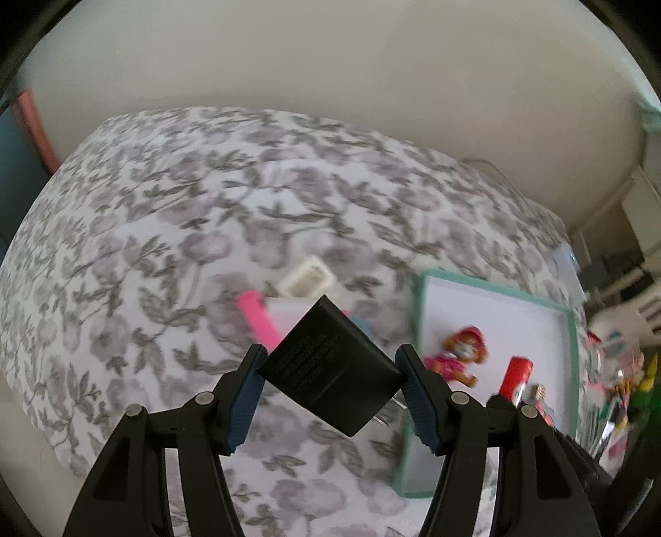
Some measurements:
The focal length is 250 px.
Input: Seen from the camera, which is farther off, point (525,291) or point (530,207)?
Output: point (530,207)
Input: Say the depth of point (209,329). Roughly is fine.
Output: 230mm
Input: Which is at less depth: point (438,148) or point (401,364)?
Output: point (401,364)
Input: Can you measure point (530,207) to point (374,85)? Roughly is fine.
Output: 385mm
